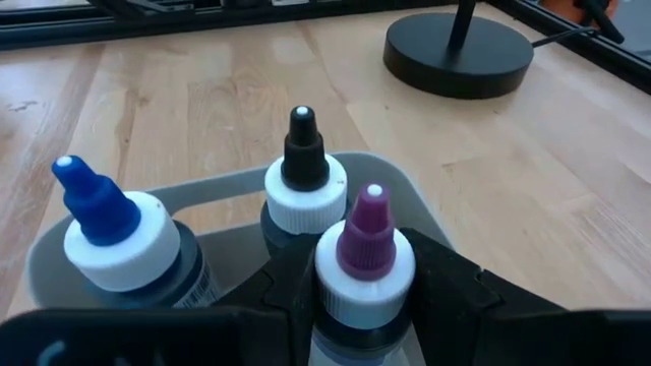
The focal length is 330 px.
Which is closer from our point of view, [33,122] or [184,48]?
[33,122]

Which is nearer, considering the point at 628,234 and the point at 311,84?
the point at 628,234

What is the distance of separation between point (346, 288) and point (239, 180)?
7.6 centimetres

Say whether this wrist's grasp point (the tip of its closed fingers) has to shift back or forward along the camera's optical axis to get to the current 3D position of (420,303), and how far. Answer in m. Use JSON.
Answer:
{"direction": "back", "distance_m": 0.023}

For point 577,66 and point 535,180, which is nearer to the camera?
point 535,180

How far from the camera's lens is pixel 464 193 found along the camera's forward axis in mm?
235

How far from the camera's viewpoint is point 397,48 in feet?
1.086

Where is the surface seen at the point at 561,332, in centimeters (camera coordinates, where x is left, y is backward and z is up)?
(-3.0, -4.1, -1.9)

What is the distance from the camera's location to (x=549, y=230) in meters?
0.214

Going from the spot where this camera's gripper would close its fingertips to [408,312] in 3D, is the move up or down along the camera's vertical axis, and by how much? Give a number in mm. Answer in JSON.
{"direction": "down", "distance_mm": 18}

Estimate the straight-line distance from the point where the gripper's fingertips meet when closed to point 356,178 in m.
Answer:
0.037

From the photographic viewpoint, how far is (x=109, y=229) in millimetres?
85

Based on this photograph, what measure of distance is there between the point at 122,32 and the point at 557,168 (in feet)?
1.571

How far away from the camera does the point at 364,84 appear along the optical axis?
33.1cm

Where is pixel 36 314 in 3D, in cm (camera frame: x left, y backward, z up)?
(3.2, -3.5, -1.4)

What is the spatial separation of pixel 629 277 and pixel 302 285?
22.2 centimetres

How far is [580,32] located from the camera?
0.377 meters

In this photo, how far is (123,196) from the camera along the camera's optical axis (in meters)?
0.088

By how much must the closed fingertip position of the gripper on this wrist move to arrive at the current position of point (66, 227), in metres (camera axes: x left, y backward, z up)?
(0.102, -0.006, 0.003)

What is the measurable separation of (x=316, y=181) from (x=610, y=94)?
1.230ft

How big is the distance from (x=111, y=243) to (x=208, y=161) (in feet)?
0.569

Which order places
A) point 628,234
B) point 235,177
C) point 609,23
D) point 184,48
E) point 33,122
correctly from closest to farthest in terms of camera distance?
point 235,177
point 628,234
point 33,122
point 184,48
point 609,23

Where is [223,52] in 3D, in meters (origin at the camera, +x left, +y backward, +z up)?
(0.119, -0.375, 0.151)

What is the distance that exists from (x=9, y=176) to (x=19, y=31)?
0.767 ft

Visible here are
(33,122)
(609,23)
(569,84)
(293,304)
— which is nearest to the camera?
(293,304)

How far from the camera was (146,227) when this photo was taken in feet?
0.302

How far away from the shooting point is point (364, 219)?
0.074 metres
